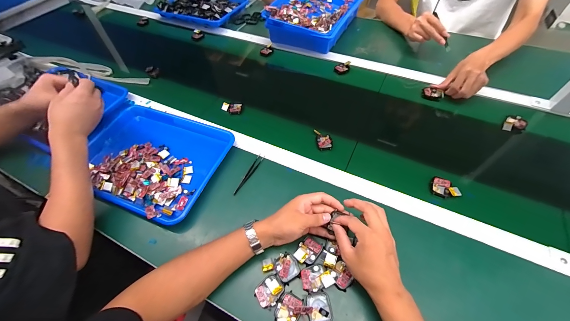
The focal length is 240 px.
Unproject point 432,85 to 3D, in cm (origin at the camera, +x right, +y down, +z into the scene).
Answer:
(40.2, -20.4, 66.4)

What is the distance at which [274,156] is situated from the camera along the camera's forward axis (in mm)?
578

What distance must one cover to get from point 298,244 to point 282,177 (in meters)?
0.15

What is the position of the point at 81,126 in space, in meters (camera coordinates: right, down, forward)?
(-0.386, -0.065, 0.461)

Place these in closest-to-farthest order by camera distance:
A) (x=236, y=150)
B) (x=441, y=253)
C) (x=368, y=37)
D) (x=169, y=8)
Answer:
(x=441, y=253), (x=236, y=150), (x=368, y=37), (x=169, y=8)

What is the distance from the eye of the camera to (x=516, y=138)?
72.2 cm

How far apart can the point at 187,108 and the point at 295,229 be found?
2.434 ft

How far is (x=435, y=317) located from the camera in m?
0.40

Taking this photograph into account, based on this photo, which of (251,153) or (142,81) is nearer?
(251,153)

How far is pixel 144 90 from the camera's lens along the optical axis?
775 mm

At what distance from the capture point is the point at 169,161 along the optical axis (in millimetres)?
558

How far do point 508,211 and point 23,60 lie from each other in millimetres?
1287

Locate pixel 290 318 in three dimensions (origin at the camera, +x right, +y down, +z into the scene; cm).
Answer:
(0.8, 24.4, 37.6)

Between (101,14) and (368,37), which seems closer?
(368,37)

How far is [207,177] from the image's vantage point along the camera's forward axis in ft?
1.69

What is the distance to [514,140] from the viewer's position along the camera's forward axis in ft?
2.39

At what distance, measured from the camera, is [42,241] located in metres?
0.36

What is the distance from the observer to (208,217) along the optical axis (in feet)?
1.62

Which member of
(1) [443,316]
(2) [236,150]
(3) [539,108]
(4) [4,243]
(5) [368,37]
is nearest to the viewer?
(4) [4,243]

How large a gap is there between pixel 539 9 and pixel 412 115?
1.722ft

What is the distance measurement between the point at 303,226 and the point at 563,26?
2672mm

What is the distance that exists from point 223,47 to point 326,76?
517mm

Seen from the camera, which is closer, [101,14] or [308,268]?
[308,268]
